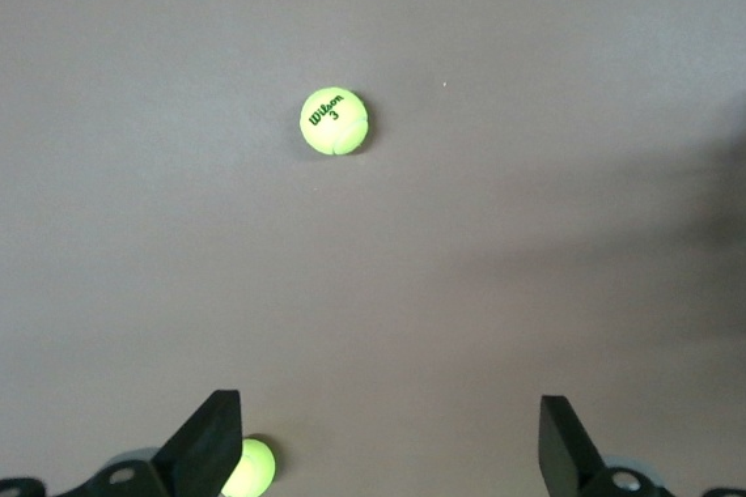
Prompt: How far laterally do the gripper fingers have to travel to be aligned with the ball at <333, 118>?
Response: Left by 7.8 cm

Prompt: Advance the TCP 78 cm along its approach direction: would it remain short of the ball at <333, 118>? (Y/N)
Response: N

